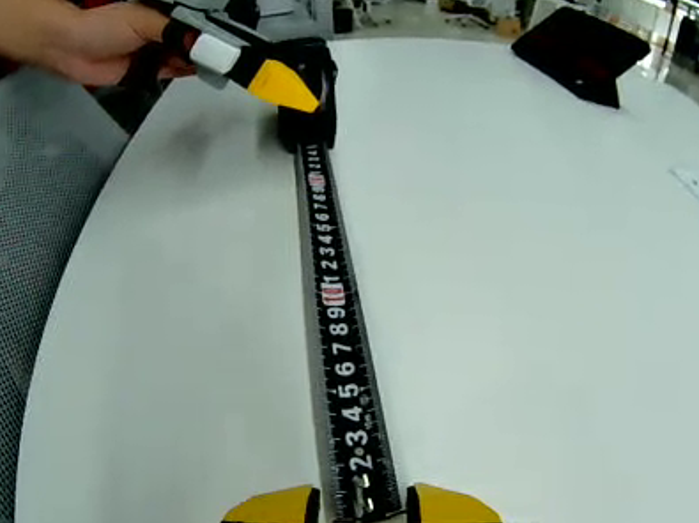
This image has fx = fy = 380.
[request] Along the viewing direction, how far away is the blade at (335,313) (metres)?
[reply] 0.172
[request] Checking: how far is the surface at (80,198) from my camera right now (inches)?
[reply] 11.4
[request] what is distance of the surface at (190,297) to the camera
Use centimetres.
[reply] 19.5
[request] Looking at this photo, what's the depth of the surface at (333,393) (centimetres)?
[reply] 14.3
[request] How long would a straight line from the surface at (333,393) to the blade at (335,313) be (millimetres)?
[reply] 41
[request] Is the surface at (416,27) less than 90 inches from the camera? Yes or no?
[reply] No
